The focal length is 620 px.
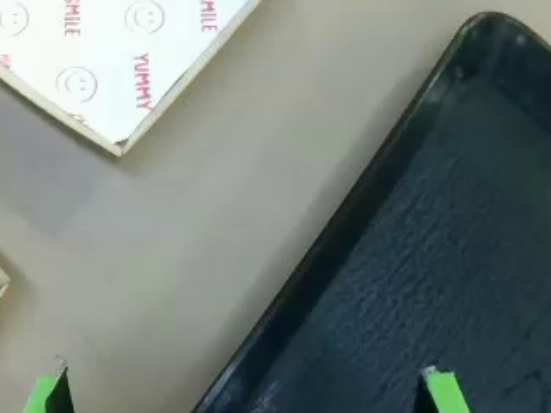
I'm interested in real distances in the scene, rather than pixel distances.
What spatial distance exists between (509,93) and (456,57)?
42mm

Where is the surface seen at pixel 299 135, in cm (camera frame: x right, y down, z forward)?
(1.1, -3.1, 27.3)

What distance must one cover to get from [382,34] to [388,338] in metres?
0.144

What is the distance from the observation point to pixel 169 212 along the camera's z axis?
0.837ft

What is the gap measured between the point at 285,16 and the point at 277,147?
0.065 meters

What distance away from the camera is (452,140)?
0.917 feet

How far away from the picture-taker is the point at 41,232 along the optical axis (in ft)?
0.798

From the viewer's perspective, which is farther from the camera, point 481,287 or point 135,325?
point 481,287

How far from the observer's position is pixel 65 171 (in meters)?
0.249

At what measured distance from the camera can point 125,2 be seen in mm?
264

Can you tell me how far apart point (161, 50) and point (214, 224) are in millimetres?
80

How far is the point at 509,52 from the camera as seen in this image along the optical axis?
0.926 ft

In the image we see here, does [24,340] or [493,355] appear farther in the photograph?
[493,355]

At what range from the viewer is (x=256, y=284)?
257 mm

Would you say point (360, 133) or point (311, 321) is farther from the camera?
point (360, 133)

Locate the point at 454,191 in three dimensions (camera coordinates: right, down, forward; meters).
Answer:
(0.082, -0.007, 0.275)

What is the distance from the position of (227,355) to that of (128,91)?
12.0 centimetres

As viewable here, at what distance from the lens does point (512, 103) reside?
29.2cm

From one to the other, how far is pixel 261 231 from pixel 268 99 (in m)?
0.059

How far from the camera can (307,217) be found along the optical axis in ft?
0.875

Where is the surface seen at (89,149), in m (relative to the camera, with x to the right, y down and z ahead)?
(-0.078, -0.024, 0.253)
